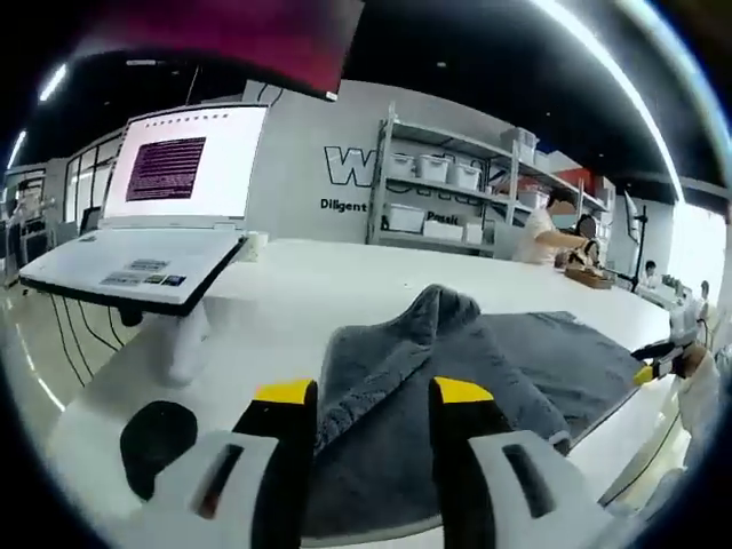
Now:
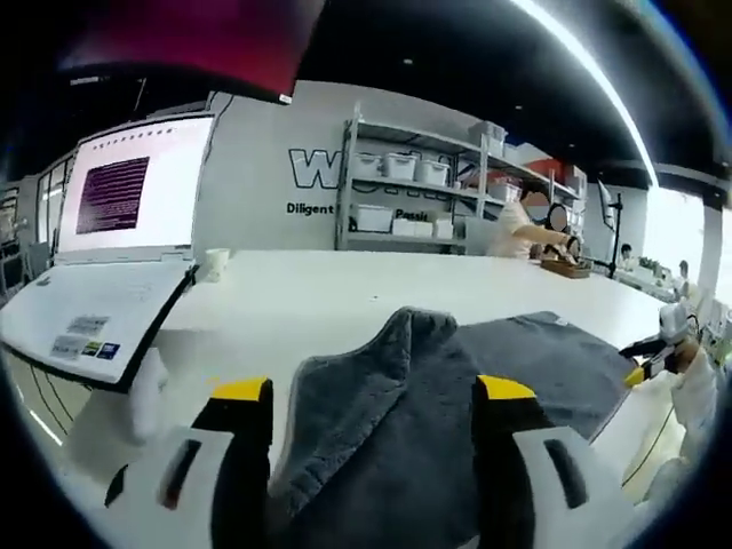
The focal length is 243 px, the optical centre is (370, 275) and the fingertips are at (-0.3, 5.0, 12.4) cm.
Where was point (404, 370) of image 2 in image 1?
[430, 336]
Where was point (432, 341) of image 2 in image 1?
[457, 320]
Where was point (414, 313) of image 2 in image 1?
[442, 290]
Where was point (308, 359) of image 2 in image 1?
[342, 327]
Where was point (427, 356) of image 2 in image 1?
[450, 332]
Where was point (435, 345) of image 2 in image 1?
[458, 324]
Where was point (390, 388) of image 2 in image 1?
[417, 351]
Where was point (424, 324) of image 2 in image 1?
[451, 303]
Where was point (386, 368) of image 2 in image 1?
[413, 336]
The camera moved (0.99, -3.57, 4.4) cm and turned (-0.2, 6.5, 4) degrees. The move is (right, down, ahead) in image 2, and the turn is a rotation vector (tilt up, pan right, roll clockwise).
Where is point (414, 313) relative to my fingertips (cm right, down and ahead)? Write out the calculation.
Match in image 1: (442, 290)
Lens distortion: small
Corrected for the turn = (442, 290) rotated by (0.2, -6.5, -4) degrees = (414, 285)
Shift in y = 285 - 313 = -28 px
Pixels from centre = 285 - 275 = 10 px
Depth = (focal length * move down - pixels from centre * move ahead) / shift = (243 * (-3.57) - 10 * 4.4) / (-28) = (-867.51 - 44) / (-28) = -911.51 / (-28) = 32.6 cm
Right of the camera ≈ 6.0 cm
Down from the camera ≈ 5.3 cm
From the fingertips = (right, down, depth) - fingertips = (6.0, 5.3, 32.6) - (-0.3, 5.0, 12.4) = (6.3, 0.3, 20.2) cm
Would closing now pinch that exact spot? no
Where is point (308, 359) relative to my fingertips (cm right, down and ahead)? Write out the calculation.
Match in image 1: (342, 327)
Lens distortion: too large to triangulate
Depth ≈ 32.0 cm
Right of the camera ≈ -8.9 cm
Down from the camera ≈ 11.8 cm
From the fingertips = (right, down, depth) - fingertips = (-8.9, 11.8, 32.0) - (-0.3, 5.0, 12.4) = (-8.6, 6.8, 19.6) cm
Would closing now pinch that exact spot? no
